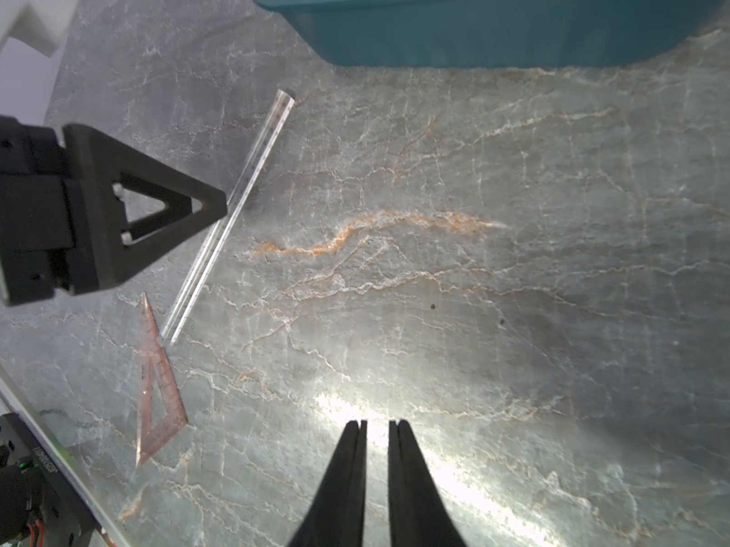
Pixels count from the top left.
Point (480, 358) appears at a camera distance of 16 centimetres.
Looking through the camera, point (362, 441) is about 9 centimetres away.
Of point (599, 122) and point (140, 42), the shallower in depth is point (599, 122).
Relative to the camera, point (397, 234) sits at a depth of 18 centimetres.
